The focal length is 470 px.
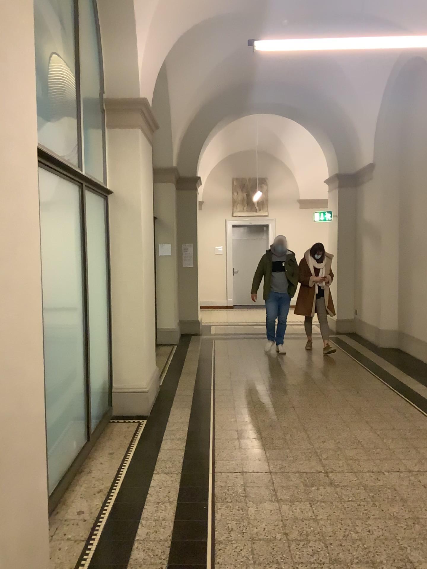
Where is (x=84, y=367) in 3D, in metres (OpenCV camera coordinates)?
(-1.00, 0.69, 3.68)

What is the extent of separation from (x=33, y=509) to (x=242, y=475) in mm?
1841

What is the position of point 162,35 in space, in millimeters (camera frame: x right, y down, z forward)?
(-490, -2370, 4613)

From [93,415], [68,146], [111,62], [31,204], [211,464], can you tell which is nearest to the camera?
[31,204]

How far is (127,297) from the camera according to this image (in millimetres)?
4613

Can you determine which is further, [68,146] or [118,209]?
[118,209]

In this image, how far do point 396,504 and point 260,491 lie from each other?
2.76 ft

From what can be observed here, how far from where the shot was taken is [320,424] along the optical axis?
427 centimetres

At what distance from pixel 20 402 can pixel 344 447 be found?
290 centimetres

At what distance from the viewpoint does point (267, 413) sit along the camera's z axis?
4.55 m

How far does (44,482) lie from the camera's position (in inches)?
76.3

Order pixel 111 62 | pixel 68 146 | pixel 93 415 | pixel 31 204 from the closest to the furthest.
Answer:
pixel 31 204, pixel 68 146, pixel 93 415, pixel 111 62

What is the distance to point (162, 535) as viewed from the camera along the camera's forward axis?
8.57 ft

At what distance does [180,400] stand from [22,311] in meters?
3.54

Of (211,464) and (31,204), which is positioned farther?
(211,464)

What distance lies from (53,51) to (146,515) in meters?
2.92

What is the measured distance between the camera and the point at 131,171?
4.64 m

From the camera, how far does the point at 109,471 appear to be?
339 cm

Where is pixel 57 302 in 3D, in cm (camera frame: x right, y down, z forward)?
(-101, 16, 308)

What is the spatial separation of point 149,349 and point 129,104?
2.46 metres

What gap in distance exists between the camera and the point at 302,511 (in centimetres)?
287

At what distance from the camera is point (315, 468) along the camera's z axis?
3414 mm
